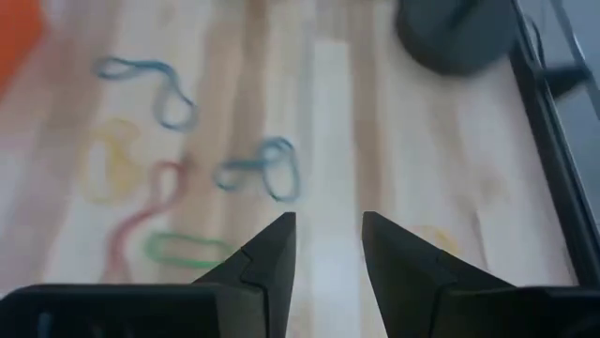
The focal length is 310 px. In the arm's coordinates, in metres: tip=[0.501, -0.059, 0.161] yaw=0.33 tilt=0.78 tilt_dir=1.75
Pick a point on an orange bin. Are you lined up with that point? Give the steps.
Orange bin: at (22, 22)
Where the gripper would land if lowered straight down: (283, 270)
Gap right in the picture ~ -0.266 m
Gap up in the picture ~ 0.223 m
Picture right, in the arm's axes = (cos(yaw), sin(yaw)) = (cos(0.33), sin(0.33)) = (0.946, 0.324)
Picture up, in the arm's axes = (-sin(yaw), cos(yaw)) = (-0.324, 0.946)
Move = gap right * picture right + gap up * picture up = -0.266 * (0.946, 0.324) + 0.223 * (-0.324, 0.946) = (-0.324, 0.125) m
New position = tip + move = (0.501, -0.059) + (-0.324, 0.125) = (0.177, 0.066) m
Distance to move = sqrt((-0.324)**2 + 0.125**2) = 0.347 m
Lined up (within 0.02 m)? 0.347 >= 0.02, so no
